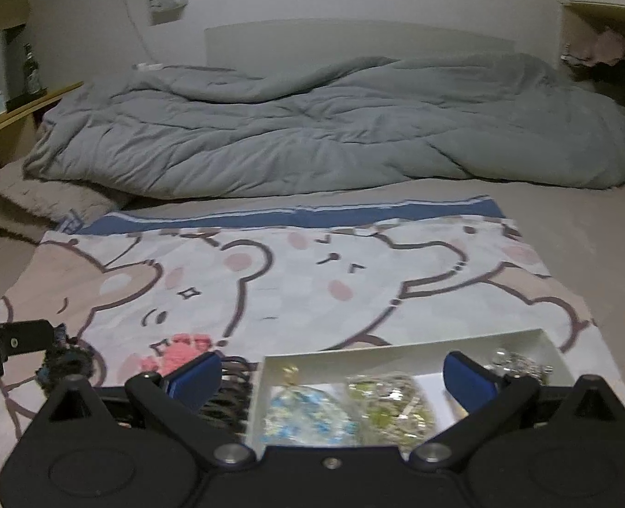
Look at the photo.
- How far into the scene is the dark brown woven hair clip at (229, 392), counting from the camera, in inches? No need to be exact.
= 12
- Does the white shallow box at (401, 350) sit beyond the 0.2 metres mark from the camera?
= Yes.
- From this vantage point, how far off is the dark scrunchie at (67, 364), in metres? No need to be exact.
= 0.33
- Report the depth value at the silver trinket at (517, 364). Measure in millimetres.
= 303
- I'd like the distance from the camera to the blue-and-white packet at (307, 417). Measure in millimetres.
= 283
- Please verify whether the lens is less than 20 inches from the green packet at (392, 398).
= Yes.
